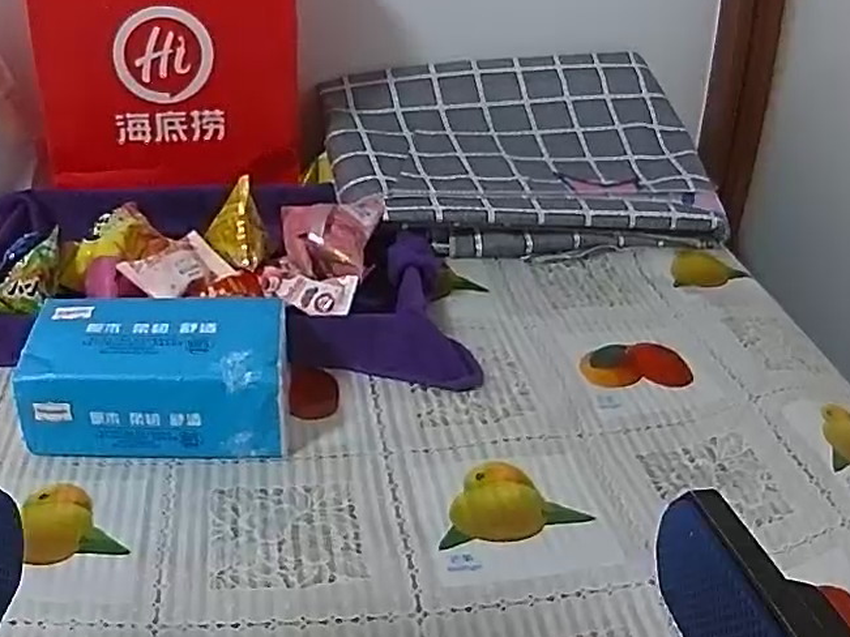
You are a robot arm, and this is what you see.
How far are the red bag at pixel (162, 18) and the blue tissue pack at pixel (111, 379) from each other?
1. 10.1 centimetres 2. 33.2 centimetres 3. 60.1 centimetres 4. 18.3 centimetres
2.
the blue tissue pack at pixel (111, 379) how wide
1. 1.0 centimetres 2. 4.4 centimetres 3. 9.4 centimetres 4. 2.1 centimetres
3.
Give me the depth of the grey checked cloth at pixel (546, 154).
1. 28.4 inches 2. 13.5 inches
1.
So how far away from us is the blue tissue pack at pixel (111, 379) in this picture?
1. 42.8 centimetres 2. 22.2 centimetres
1.
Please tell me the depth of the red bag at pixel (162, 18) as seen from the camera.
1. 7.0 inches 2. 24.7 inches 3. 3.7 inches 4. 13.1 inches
2.
